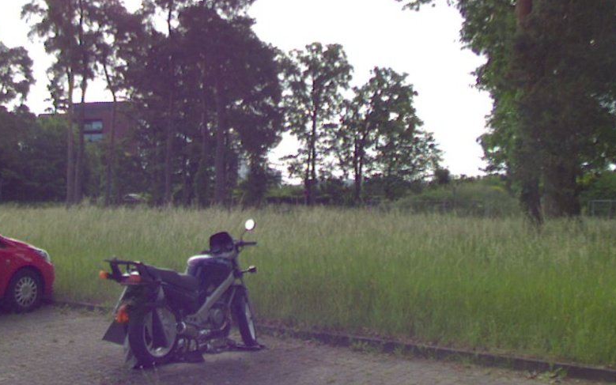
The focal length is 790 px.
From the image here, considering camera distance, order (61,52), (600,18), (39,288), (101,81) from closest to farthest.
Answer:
(39,288)
(600,18)
(61,52)
(101,81)

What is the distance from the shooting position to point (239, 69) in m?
55.6

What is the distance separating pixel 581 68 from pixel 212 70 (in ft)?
143

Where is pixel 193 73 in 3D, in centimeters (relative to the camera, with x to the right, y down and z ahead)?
(-947, -956, 6434)

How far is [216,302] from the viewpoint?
7.54 metres

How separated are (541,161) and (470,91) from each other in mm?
8743

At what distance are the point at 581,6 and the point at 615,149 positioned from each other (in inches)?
413

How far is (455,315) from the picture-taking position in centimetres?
877

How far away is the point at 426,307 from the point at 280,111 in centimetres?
5039

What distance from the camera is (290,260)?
9.99 metres

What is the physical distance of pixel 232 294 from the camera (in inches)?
304

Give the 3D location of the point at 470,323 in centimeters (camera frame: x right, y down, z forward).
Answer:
(160, 130, 856)

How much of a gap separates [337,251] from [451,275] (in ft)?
4.26

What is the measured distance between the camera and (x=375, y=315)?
29.2 ft

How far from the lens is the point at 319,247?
9410 mm

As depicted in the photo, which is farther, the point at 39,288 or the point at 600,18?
the point at 600,18

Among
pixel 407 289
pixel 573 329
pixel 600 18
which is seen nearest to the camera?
pixel 573 329

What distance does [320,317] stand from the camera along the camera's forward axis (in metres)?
8.96

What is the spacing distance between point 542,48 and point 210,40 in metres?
38.6

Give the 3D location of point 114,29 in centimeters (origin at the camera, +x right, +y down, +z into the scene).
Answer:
(-1400, -1151, 5555)

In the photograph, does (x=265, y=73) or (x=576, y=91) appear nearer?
(x=576, y=91)

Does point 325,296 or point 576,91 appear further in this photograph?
point 576,91

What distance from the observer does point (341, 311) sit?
357 inches
